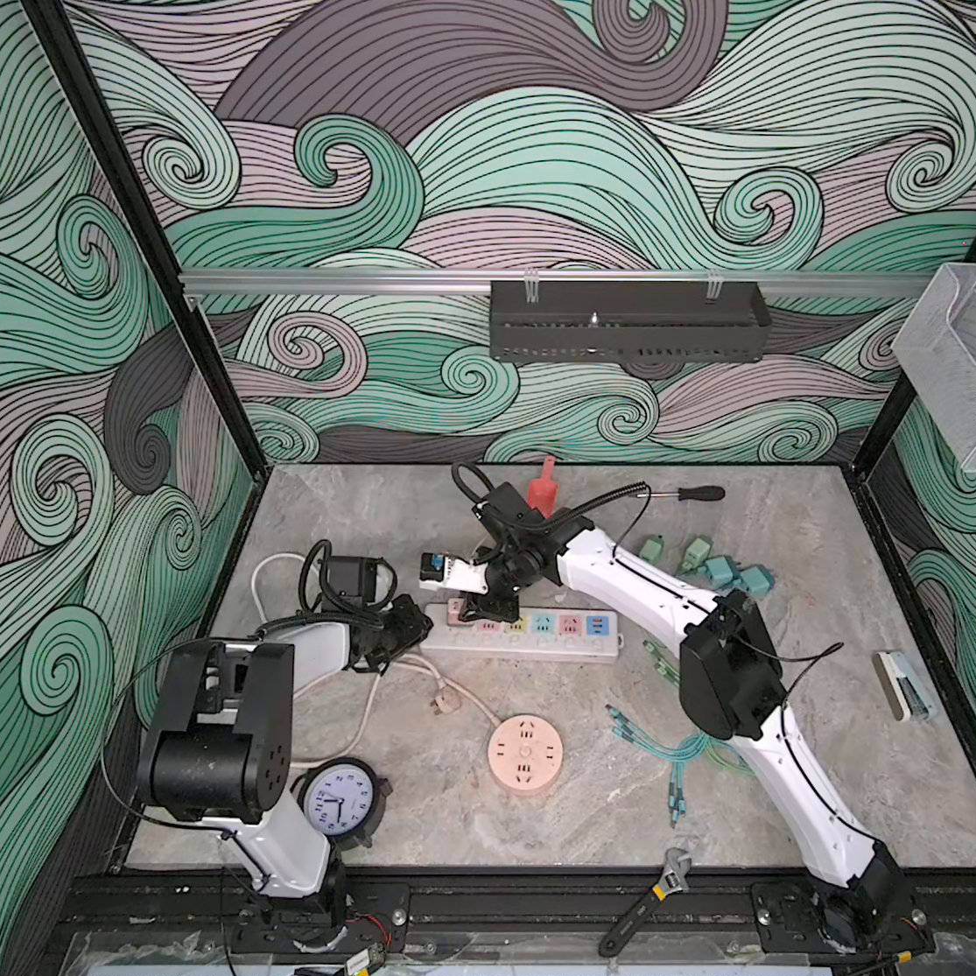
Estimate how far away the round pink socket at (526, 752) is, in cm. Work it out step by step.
Edge pixels: (498, 781), (554, 724)
Real size ~ 10.4 cm
Size in the image = sqrt((554 - 498)**2 + (781 - 724)**2) = 80 px
Focal length ~ 640 px
Depth = focal length * real size / size in the image = 640 * 10.4 / 80 = 83.2 cm
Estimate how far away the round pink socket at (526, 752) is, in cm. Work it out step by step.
Edge pixels: (498, 724), (554, 780)
Real size ~ 10.4 cm
Size in the image = sqrt((554 - 498)**2 + (780 - 724)**2) = 79 px
Depth = focal length * real size / size in the image = 640 * 10.4 / 79 = 84.3 cm
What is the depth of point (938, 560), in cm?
106.2
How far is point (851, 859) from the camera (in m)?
0.64
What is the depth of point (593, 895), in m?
0.78
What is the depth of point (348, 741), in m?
0.89
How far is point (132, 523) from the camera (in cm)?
89.9
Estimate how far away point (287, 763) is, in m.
0.52
